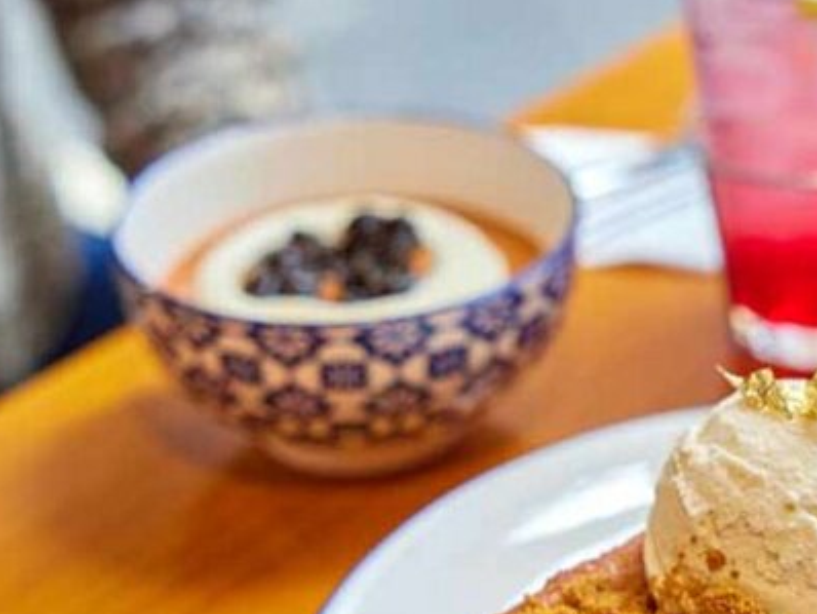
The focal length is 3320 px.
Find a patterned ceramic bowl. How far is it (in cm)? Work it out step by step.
Pixel: (370, 358)
Opposite edges: (124, 288), (567, 288)
Apparent size = 567 - 124 = 443 px
True size: about 11.7 cm
Depth = focal length * true size / apparent size = 3320 * 11.7 / 443 = 87.7 cm
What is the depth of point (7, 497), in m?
0.901
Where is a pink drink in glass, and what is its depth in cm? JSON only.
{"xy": [781, 130], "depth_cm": 93.1}
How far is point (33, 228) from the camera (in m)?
1.164
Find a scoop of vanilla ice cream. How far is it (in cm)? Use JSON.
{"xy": [803, 516], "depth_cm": 73.0}
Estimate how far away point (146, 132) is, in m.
1.152
